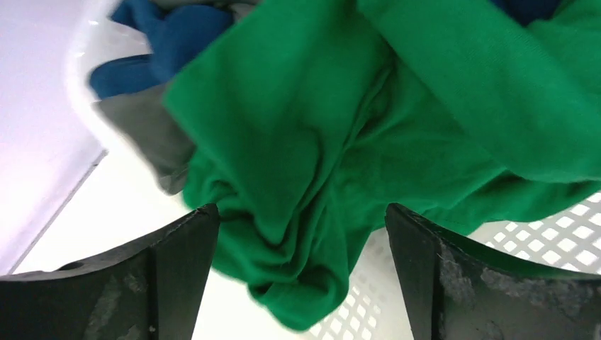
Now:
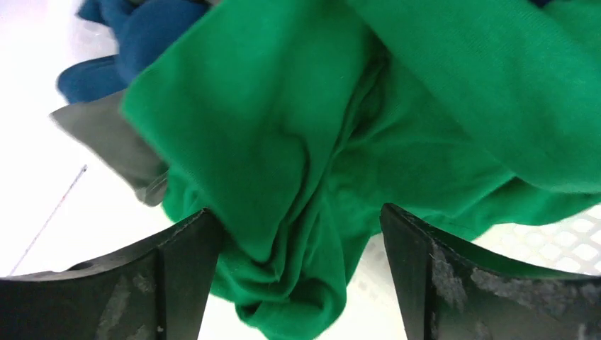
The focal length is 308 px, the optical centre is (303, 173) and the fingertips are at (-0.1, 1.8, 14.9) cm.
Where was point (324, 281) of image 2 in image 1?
[329, 268]
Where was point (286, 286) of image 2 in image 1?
[296, 268]
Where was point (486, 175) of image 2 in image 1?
[479, 169]
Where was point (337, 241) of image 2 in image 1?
[341, 232]
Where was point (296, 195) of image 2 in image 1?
[308, 186]
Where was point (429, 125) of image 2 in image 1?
[430, 123]
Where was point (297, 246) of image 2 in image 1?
[306, 233]
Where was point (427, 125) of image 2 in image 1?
[428, 123]
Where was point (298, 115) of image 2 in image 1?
[315, 113]
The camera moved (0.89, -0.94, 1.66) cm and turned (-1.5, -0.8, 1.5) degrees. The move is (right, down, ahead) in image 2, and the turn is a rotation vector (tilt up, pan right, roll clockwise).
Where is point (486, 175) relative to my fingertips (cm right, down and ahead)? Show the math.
In image 1: (479, 169)
Lens distortion: small
With the camera's turn undone = (479, 169) rotated by (1.5, 0.8, -1.5) degrees = (485, 156)
Disparity in y = 156 - 175 = -19 px
Pixels from centre = 156 - 173 = -17 px
Depth = (focal length * move down - pixels from centre * move ahead) / disparity = (308 * (-0.94) - (-17) * 1.66) / (-19) = (-289.52 - (-28.22)) / (-19) = -261.3 / (-19) = 13.8 cm
Right of the camera = (x - centre x) * depth / focal length = (486 - 303) * 13.8 / 308 = 8.2 cm
Down from the camera = (y - centre y) * depth / focal length = (175 - 173) * 13.8 / 308 = 0.1 cm
From the fingertips = (right, down, depth) - fingertips = (8.2, 0.1, 13.8) - (-0.1, 1.8, 14.9) = (8.3, -1.7, -1.1) cm
Between the fingers? no
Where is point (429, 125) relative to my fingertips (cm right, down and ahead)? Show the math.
In image 1: (430, 123)
Lens distortion: small
With the camera's turn undone = (430, 123) rotated by (1.5, 0.8, -1.5) degrees = (434, 111)
Disparity in y = 111 - 125 = -14 px
Pixels from centre = 111 - 173 = -62 px
Depth = (focal length * move down - pixels from centre * move ahead) / disparity = (308 * (-0.94) - (-62) * 1.66) / (-14) = (-289.52 - (-102.92)) / (-14) = -186.6 / (-14) = 13.3 cm
Right of the camera = (x - centre x) * depth / focal length = (429 - 303) * 13.3 / 308 = 5.4 cm
Down from the camera = (y - centre y) * depth / focal length = (125 - 173) * 13.3 / 308 = -2.1 cm
From the fingertips = (right, down, depth) - fingertips = (5.4, -2.1, 13.3) - (-0.1, 1.8, 14.9) = (5.5, -3.9, -1.6) cm
Between the fingers? no
